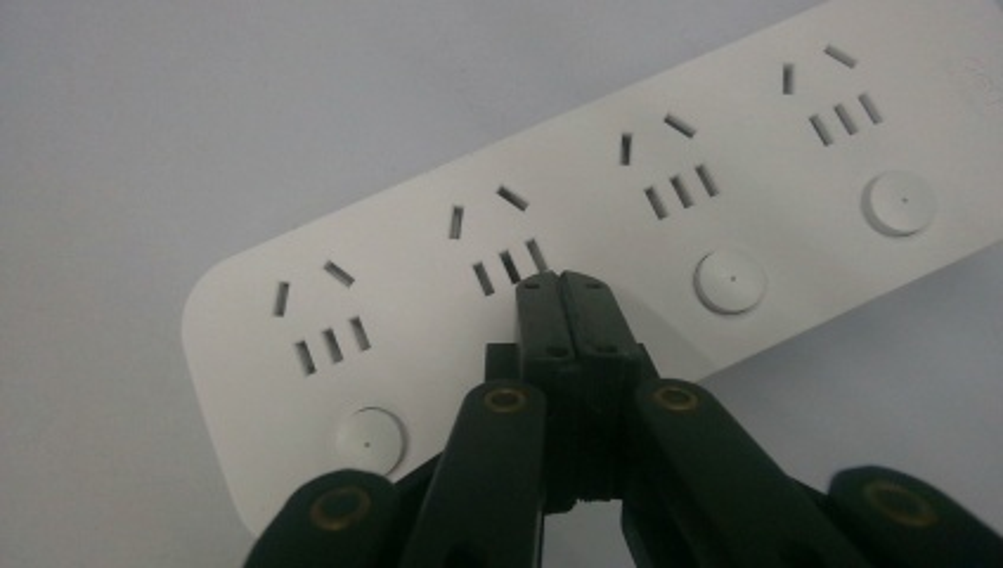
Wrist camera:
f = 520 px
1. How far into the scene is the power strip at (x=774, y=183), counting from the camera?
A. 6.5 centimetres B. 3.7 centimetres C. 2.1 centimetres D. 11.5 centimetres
D. 11.5 centimetres
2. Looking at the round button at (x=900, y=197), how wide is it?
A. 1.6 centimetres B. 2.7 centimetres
A. 1.6 centimetres
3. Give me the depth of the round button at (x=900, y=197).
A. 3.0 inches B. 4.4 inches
B. 4.4 inches
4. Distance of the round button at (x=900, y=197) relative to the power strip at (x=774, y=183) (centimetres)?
2.6 centimetres.
